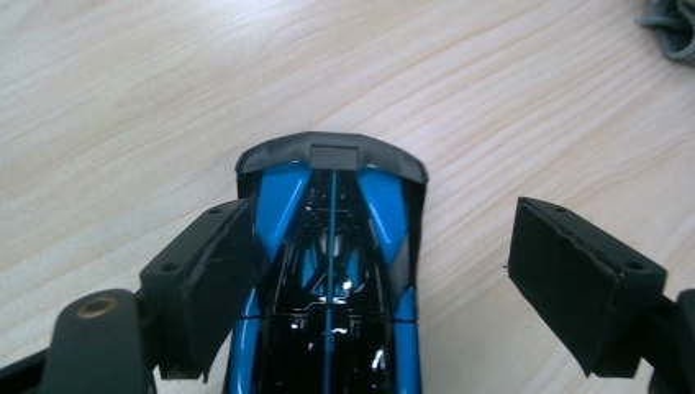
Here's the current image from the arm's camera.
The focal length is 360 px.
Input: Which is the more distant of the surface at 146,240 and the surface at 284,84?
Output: the surface at 284,84
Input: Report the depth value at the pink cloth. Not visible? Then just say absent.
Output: absent
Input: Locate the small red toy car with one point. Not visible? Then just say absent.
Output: absent
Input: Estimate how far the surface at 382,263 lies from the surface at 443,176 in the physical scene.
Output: 6.5 cm
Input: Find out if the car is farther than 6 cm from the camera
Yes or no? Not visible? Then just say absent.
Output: yes
